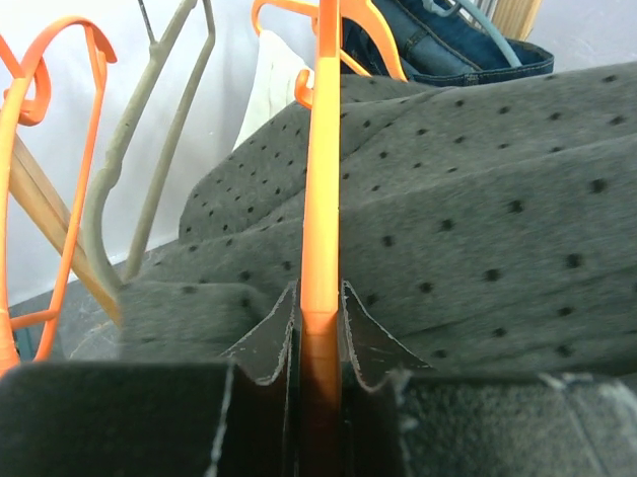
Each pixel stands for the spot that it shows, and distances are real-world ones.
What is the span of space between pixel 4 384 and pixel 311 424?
76mm

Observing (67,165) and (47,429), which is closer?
(47,429)

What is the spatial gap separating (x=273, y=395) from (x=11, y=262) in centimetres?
77.9

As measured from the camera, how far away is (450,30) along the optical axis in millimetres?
424

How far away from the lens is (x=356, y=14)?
0.358 m

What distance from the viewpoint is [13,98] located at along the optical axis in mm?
245

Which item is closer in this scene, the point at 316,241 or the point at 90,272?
the point at 316,241

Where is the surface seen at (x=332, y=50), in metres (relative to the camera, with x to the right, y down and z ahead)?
(0.005, -0.072, 0.151)

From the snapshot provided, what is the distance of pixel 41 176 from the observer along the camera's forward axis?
302 mm

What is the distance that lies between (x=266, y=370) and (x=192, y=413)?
3.9cm

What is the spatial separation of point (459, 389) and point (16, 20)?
0.617m

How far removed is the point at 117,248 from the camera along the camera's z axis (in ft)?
2.459

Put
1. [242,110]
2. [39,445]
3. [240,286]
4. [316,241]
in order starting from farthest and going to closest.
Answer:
[242,110]
[240,286]
[316,241]
[39,445]

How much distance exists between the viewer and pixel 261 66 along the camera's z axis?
50.4 centimetres

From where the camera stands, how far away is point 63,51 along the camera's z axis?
501 mm

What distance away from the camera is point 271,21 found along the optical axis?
0.618 m

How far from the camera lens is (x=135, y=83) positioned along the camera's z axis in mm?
571

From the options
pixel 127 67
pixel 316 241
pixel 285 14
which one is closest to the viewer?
pixel 316 241

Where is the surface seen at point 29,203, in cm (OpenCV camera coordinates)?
(-20.6, -2.5, 28.4)

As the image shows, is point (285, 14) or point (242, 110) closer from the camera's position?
point (285, 14)

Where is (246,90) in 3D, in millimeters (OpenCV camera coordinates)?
(-122, -251, 677)

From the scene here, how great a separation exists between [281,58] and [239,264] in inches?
14.48

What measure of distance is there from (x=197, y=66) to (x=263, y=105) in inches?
6.75
